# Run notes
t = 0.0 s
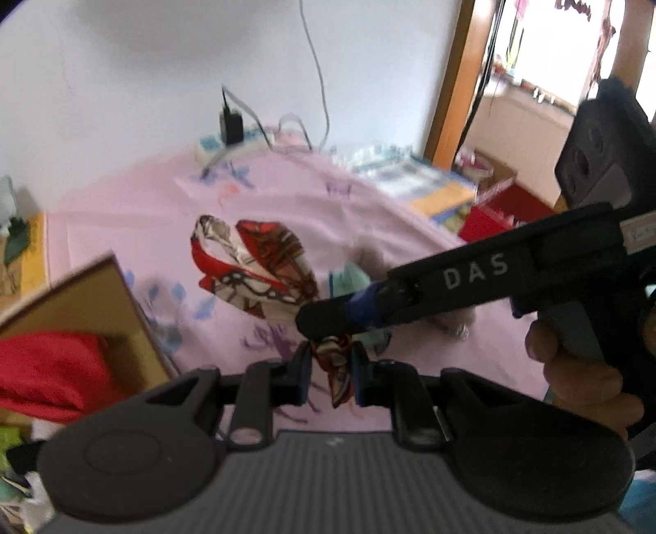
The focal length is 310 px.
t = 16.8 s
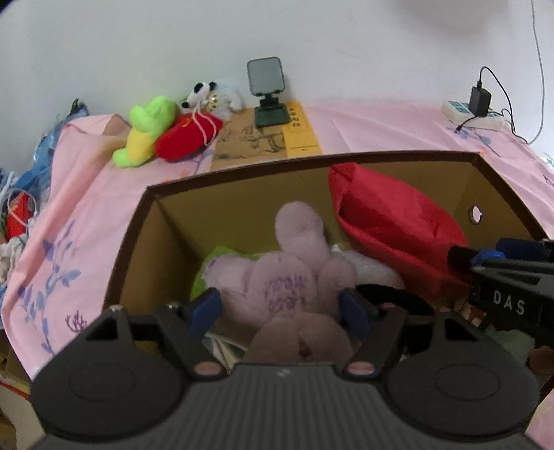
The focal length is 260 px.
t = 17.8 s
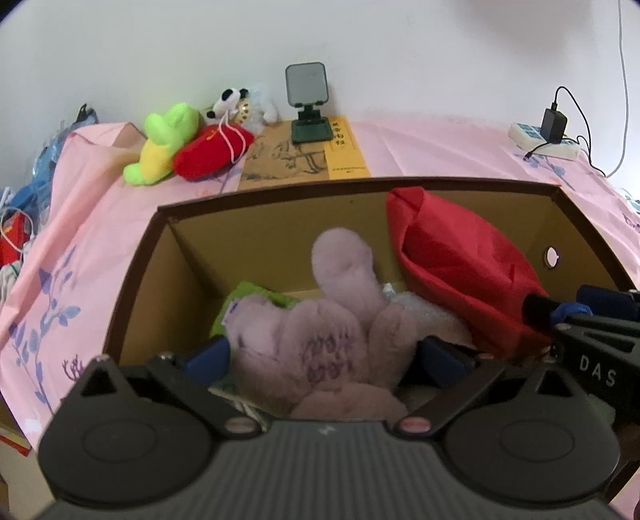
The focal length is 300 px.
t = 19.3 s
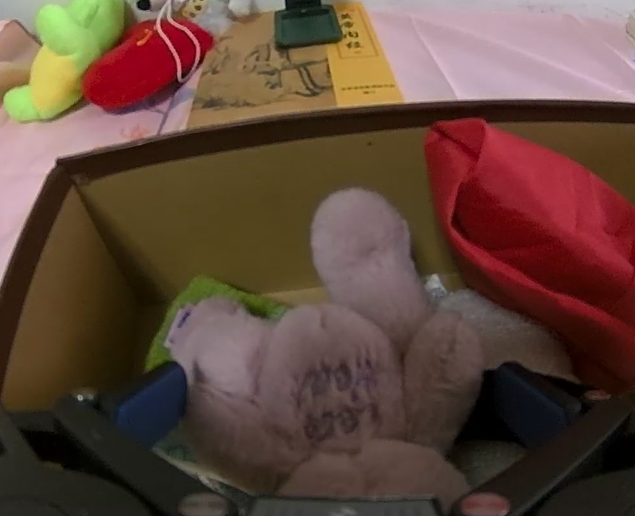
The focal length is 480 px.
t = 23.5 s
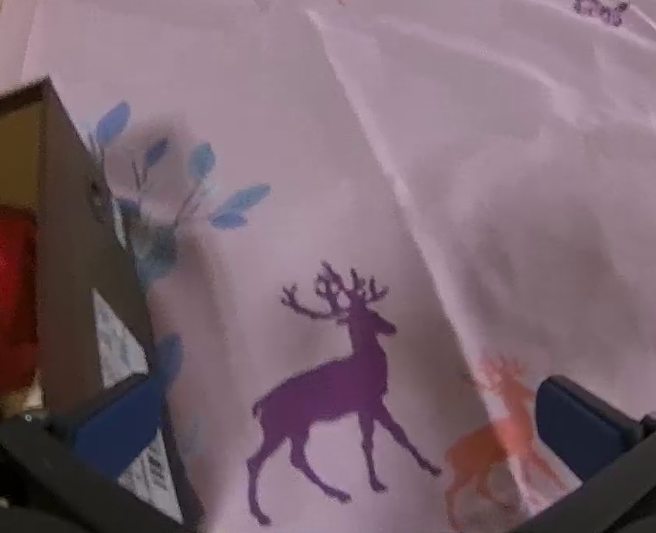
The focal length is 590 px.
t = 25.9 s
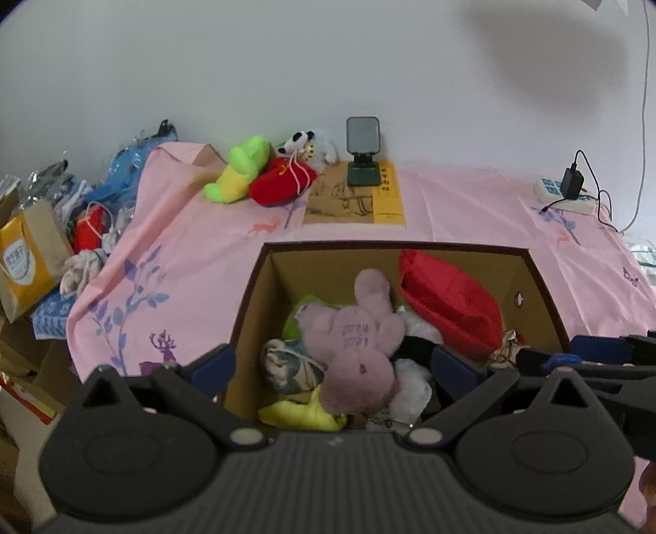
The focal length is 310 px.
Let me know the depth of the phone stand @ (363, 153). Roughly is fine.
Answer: 596 mm
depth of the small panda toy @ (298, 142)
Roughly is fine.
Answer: 599 mm
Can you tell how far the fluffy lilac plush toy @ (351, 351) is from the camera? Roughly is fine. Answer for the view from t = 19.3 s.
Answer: 135 mm
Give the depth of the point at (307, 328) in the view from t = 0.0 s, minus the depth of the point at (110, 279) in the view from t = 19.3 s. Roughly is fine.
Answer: -93 mm
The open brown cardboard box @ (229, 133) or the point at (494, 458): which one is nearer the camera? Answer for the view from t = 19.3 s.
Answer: the point at (494, 458)
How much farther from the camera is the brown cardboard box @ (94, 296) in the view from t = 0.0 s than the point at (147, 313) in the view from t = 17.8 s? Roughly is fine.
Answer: 65 mm
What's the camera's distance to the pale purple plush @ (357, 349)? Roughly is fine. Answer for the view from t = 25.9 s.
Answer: 259 mm
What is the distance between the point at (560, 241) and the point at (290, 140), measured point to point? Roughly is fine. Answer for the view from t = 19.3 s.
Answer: 109 mm
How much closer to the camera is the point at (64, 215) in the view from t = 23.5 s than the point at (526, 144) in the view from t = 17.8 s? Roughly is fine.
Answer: 246 mm
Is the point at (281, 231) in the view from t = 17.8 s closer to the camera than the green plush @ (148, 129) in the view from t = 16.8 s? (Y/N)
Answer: Y
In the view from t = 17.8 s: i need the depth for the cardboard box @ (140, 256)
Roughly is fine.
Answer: 155 mm
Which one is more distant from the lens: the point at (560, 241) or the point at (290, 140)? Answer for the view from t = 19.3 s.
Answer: the point at (290, 140)
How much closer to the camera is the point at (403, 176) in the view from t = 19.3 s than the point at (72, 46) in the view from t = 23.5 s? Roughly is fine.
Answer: 223 mm
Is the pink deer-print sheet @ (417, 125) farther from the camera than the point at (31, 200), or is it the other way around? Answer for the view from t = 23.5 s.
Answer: the pink deer-print sheet @ (417, 125)
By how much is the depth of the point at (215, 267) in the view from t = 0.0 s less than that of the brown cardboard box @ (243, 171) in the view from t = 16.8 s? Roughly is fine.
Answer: 52 mm
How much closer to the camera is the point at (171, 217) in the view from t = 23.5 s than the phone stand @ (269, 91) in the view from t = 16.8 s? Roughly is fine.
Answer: 141 mm
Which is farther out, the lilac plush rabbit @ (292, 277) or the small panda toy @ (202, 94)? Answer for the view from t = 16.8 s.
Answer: the small panda toy
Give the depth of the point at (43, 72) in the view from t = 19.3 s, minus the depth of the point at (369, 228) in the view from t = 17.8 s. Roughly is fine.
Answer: 184 mm
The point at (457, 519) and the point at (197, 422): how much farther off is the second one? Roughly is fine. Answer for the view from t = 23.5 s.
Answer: 35 mm
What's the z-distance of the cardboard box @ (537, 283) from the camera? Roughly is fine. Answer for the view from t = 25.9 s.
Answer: 291 mm
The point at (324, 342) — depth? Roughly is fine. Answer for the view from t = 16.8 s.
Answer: 114 mm
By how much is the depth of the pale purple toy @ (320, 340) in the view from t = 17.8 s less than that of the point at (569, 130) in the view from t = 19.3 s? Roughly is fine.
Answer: 52 mm
